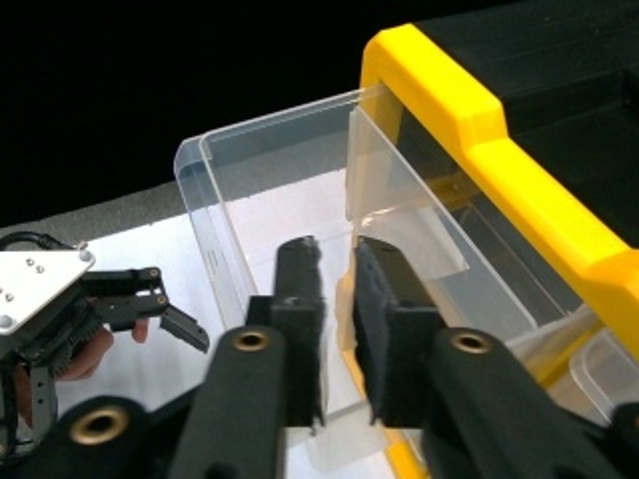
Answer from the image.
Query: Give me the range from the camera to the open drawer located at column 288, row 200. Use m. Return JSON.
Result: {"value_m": 0.211}
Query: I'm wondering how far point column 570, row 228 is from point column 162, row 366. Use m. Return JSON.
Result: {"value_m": 0.383}
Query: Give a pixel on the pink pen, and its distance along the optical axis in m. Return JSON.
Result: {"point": null, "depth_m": null}
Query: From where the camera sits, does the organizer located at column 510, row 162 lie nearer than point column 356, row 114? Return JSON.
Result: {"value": true}
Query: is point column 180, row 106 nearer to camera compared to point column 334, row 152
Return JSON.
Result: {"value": false}
